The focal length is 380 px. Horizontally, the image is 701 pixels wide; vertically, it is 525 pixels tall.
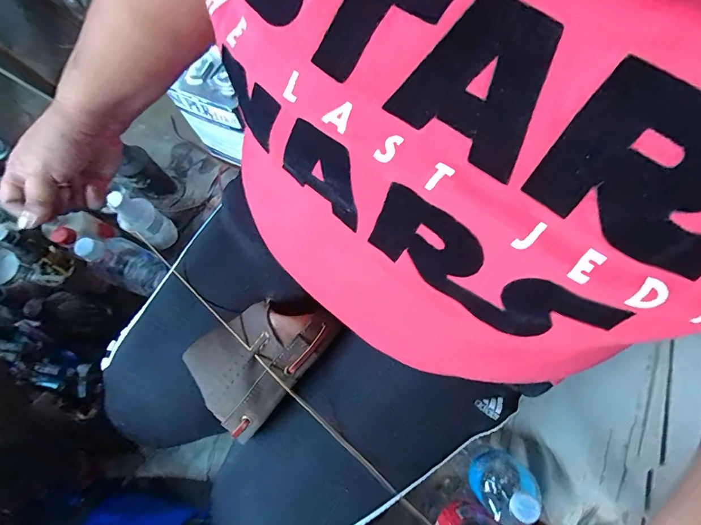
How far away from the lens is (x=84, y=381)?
2.203 feet

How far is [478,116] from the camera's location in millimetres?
144

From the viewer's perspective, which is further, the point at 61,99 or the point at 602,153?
the point at 61,99

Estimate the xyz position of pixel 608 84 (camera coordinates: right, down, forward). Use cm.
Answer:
(8.3, -5.7, 12.2)

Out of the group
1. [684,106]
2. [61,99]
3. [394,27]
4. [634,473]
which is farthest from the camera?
[634,473]

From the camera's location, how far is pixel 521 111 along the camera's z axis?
137 mm

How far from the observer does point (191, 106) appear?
678 millimetres

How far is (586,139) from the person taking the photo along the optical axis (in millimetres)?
131

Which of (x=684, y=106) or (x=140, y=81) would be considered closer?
(x=684, y=106)

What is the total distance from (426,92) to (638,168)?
0.078 metres

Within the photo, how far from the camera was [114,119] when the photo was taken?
0.351 m

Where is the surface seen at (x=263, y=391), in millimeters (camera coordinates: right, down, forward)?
(-71, 105, 308)

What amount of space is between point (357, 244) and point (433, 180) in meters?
0.069

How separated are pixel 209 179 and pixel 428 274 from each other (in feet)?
2.529

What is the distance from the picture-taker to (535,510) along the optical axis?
45.8 cm

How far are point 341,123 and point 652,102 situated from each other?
10.8cm

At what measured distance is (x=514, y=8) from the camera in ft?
0.413

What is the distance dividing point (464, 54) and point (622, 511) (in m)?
0.553

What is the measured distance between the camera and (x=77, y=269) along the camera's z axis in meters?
0.677

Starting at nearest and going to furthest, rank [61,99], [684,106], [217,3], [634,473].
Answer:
[684,106], [217,3], [61,99], [634,473]

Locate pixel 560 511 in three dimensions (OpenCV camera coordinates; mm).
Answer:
(285, 338, 515)

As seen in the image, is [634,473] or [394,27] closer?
[394,27]

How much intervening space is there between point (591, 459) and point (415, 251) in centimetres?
49.6
